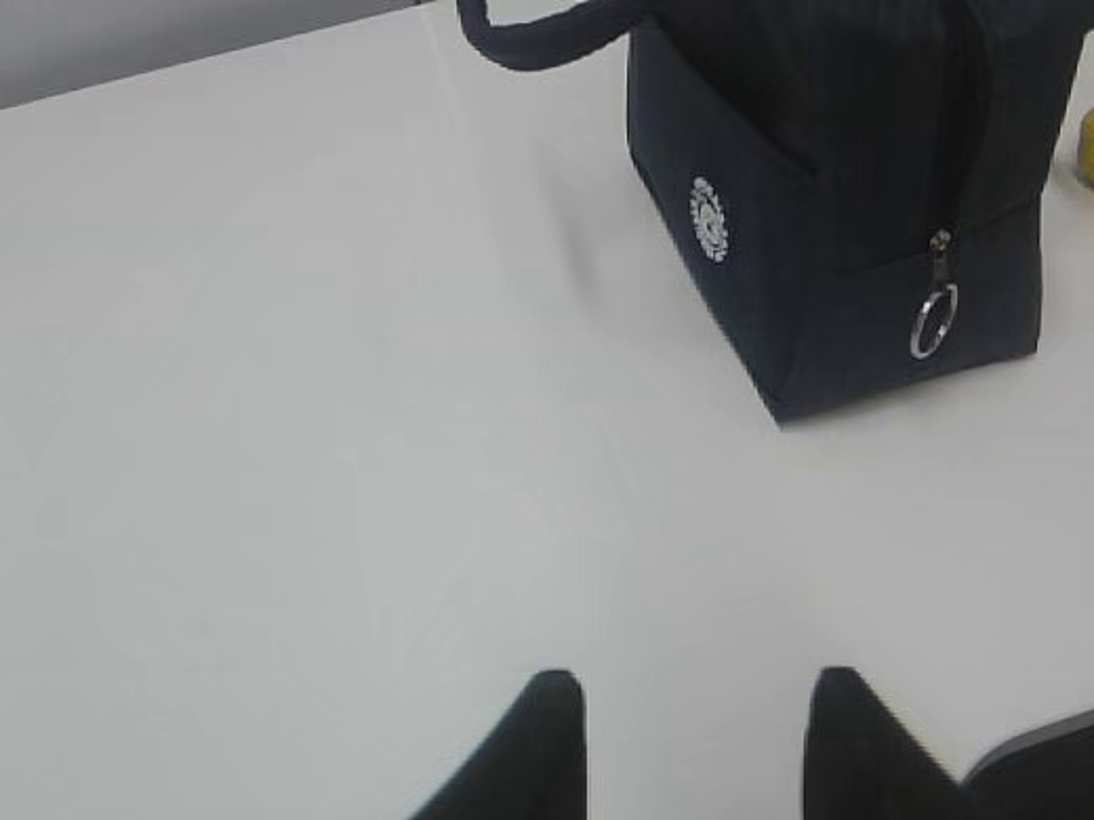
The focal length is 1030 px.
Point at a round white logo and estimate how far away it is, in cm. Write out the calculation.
Position in the image: (707, 215)
Edges: (696, 180), (723, 262)
Span in the image = √((723 - 696)² + (262 - 180)²) = 86 px
Real span ≈ 3.6 cm
Depth = focal length · real span / span in the image = 1030 · 3.6 / 86 = 43.1 cm
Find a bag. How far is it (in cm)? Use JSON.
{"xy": [844, 156], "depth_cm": 35.1}
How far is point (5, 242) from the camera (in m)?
0.564
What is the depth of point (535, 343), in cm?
49.4
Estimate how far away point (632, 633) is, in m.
0.394
